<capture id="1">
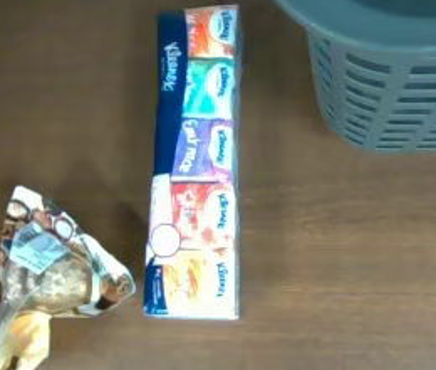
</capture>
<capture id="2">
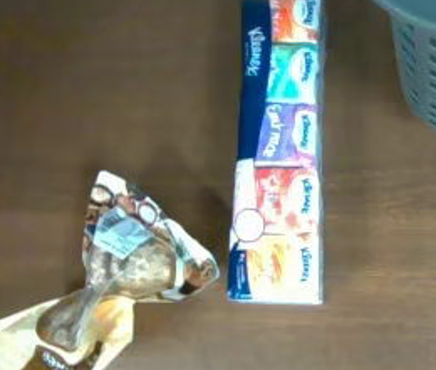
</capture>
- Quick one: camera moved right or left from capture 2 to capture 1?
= right
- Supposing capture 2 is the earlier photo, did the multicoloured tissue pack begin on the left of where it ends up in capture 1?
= no
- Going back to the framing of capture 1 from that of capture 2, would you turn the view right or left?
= right
